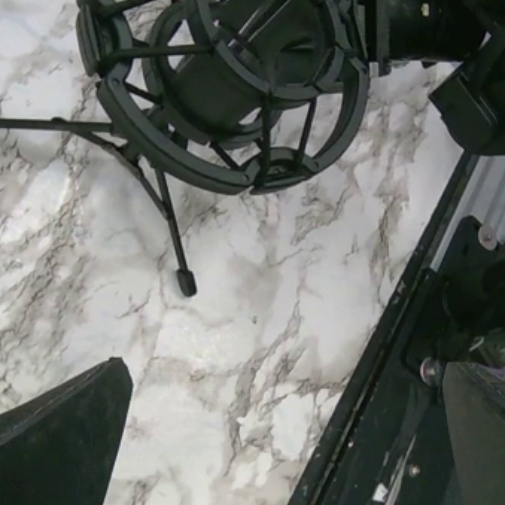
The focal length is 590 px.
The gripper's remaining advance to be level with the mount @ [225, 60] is 0.203 metres.
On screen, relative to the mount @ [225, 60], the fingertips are lower.
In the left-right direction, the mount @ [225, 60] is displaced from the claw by 0.039 metres left.
